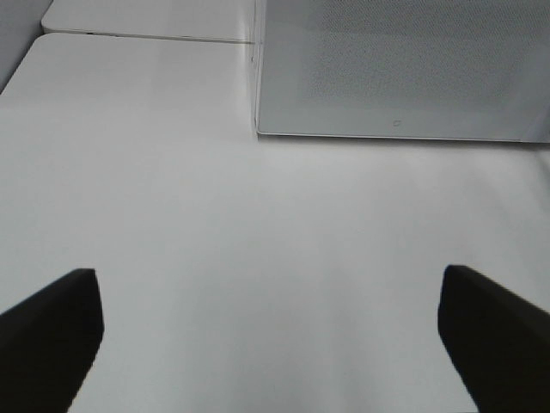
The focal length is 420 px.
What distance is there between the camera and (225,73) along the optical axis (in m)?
0.606

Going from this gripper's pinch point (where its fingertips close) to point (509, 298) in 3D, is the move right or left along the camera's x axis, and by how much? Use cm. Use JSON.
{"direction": "right", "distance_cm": 5.4}

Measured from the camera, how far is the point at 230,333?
357 millimetres

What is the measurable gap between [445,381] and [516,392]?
0.949 feet

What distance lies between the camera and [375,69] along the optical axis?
0.435 metres

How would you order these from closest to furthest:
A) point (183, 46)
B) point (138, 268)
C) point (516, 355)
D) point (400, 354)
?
point (516, 355)
point (400, 354)
point (138, 268)
point (183, 46)

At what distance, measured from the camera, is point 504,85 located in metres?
0.456

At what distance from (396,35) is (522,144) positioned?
0.810 ft

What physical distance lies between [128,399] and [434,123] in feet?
1.353

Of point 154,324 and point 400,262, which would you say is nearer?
point 154,324

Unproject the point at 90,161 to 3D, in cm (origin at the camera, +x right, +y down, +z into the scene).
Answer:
(-20.5, -3.0, 47.9)

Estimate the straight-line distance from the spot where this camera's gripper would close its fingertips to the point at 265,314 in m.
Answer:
0.261

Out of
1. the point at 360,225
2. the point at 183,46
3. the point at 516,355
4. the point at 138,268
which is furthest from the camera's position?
the point at 183,46

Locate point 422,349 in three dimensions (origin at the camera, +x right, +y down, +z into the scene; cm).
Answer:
(12.4, 13.5, 35.7)

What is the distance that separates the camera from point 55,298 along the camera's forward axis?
0.098 m

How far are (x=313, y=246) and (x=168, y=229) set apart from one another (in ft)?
0.475

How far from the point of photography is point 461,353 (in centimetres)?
11.0

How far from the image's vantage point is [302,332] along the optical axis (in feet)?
1.185

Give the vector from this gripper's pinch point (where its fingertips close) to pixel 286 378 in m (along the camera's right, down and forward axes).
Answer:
(0.010, 0.118, 0.215)

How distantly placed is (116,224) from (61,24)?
1.360ft

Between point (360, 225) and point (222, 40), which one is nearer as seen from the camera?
point (360, 225)

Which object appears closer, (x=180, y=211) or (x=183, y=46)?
(x=180, y=211)

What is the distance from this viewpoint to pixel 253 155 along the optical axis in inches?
19.67

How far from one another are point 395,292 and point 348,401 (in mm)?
107

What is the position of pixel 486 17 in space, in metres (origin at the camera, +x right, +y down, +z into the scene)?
(0.198, -0.158, 0.398)

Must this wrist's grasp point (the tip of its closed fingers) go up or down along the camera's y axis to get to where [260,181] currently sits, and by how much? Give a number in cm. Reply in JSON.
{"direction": "up", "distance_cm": 3.8}

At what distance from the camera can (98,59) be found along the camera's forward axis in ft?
2.001
